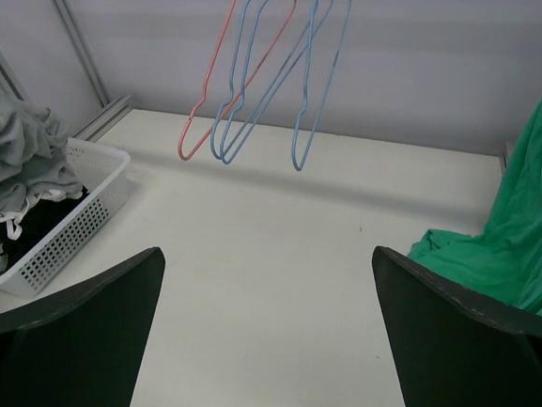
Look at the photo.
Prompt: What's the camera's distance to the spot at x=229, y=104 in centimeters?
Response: approx. 97.3 centimetres

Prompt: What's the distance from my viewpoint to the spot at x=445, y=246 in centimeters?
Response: approx. 58.4 centimetres

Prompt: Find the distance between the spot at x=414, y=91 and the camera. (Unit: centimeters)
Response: approx. 80.1 centimetres

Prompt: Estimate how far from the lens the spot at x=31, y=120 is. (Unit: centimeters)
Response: approx. 58.8 centimetres

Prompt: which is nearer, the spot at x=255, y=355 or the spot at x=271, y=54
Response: the spot at x=255, y=355

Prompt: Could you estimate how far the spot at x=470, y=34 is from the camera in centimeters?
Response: approx. 69.0 centimetres

